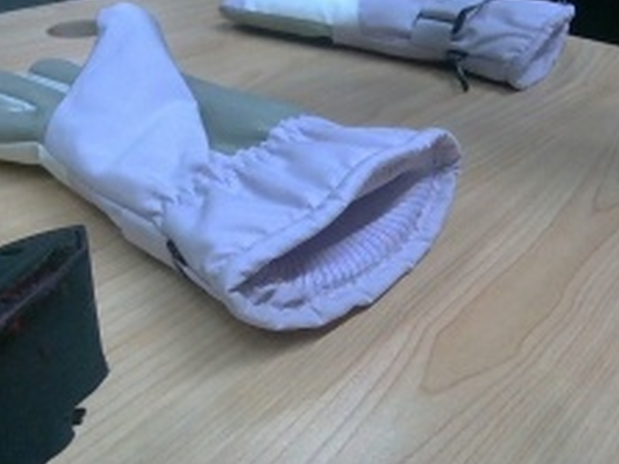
From the camera, how far is pixel (198, 301)?
A: 12.2 cm B: 20.1 cm
B
Pixel (201, 68) or pixel (187, 340), farther from camera?
A: pixel (201, 68) B: pixel (187, 340)
A
Quick one: pixel (48, 168) or pixel (48, 357), which is farther out from the camera?
A: pixel (48, 357) B: pixel (48, 168)
B
